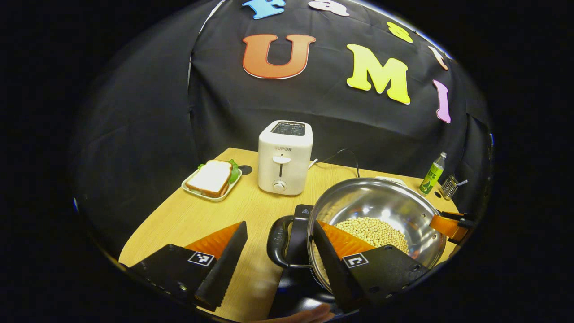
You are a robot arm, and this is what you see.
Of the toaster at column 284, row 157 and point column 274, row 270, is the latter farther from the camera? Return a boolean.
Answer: false
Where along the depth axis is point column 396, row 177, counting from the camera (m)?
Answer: About 0.455 meters.
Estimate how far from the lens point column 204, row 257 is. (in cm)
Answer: Around 6.1 centimeters.
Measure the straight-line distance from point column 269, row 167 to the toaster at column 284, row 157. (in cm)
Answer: The distance is about 4.2 centimeters.
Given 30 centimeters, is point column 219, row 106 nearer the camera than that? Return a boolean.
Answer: false
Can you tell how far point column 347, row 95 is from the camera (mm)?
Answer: Approximately 483 millimeters.
